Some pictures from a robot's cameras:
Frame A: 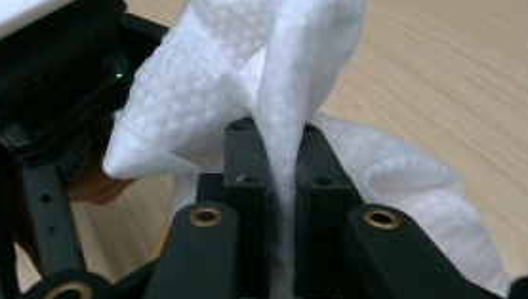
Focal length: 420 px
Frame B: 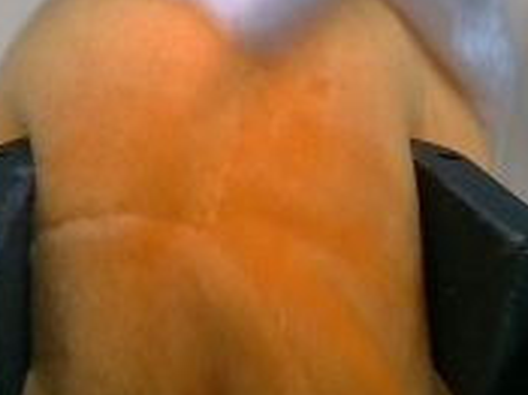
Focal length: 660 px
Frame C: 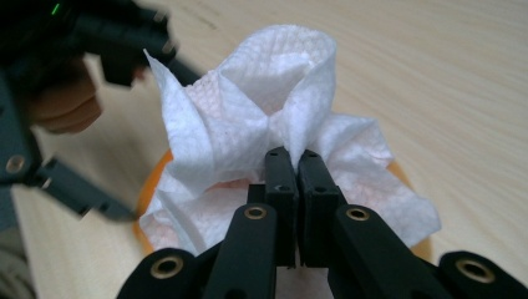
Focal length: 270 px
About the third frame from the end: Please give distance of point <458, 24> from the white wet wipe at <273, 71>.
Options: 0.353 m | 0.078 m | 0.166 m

0.353 m

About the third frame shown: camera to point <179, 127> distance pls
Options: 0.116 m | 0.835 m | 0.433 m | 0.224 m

0.116 m

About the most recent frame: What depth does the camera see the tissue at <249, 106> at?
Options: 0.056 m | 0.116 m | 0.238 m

0.116 m

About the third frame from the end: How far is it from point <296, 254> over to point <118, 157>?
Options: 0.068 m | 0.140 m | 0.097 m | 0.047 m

0.047 m

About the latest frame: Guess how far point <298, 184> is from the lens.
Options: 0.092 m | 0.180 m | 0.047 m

0.092 m

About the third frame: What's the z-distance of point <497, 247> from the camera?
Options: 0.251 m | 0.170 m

0.170 m

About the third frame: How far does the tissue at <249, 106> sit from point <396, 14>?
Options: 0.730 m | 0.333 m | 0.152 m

0.333 m

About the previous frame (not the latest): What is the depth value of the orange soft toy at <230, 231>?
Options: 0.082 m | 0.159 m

0.082 m

